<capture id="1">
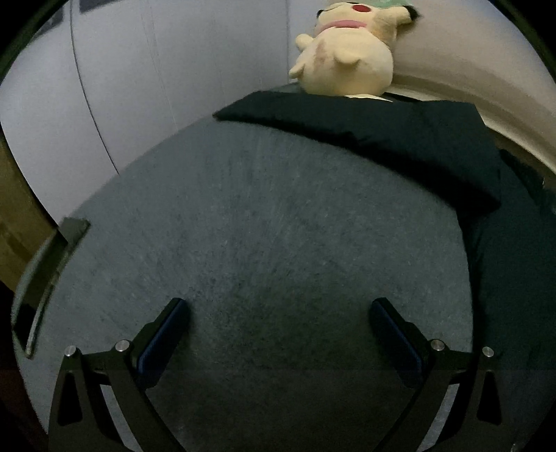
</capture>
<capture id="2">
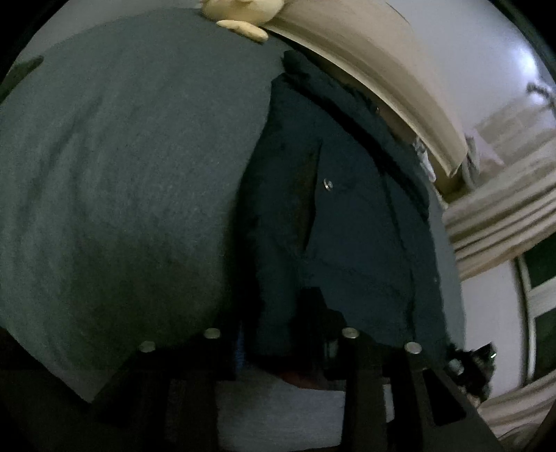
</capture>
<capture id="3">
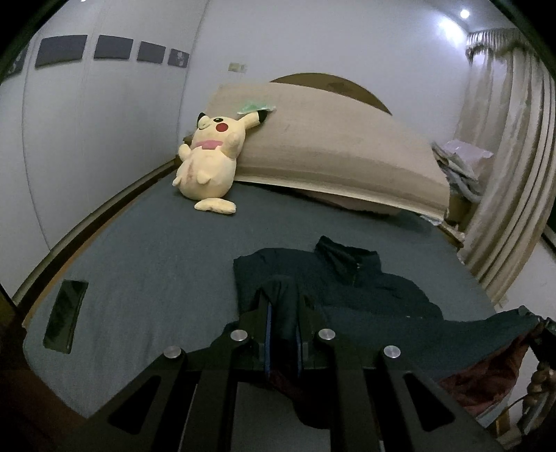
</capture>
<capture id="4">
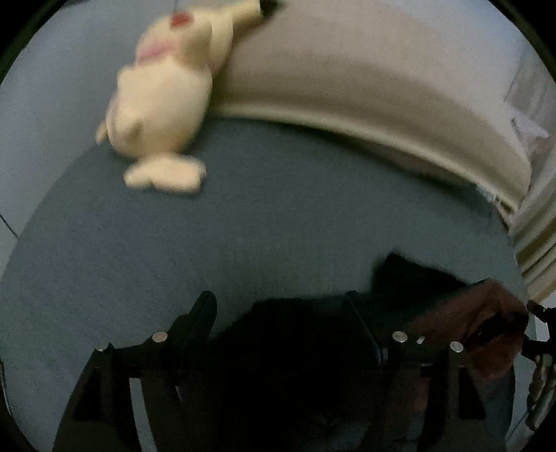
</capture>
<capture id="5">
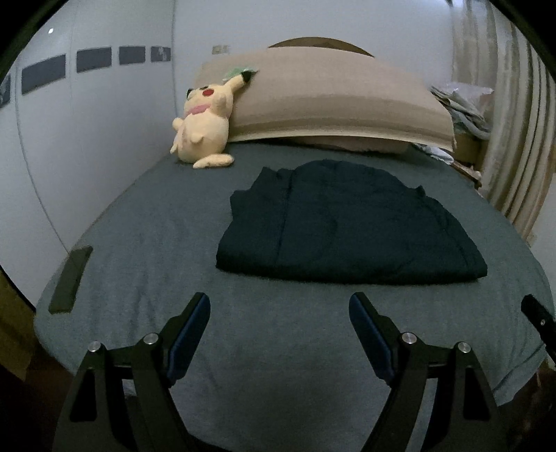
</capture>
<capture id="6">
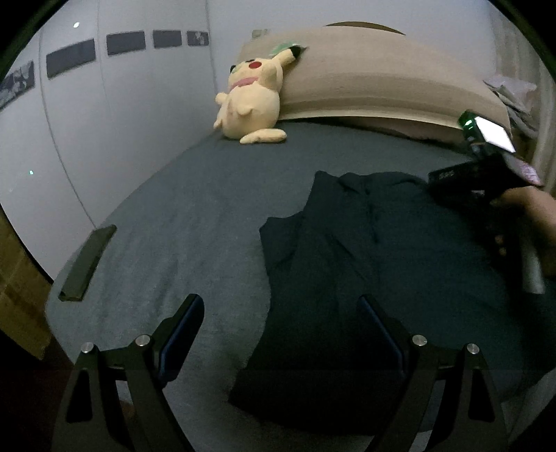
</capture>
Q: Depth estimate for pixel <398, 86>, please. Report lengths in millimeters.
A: 449
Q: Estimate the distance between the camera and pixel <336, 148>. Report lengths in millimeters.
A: 453
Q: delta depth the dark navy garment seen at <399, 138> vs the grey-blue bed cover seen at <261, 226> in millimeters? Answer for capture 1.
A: 31
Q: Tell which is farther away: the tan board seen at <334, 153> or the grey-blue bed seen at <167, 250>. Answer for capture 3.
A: tan board
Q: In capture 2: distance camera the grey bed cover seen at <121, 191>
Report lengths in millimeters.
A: 100
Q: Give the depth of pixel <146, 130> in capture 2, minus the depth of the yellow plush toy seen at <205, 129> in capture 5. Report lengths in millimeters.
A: -406
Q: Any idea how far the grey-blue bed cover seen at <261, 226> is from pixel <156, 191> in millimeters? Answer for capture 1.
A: 97
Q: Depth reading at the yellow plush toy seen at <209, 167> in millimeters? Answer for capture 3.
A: 554
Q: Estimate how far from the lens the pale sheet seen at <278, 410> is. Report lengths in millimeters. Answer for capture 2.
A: 107
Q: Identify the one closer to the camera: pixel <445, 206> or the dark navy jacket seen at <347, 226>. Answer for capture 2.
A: dark navy jacket seen at <347, 226>
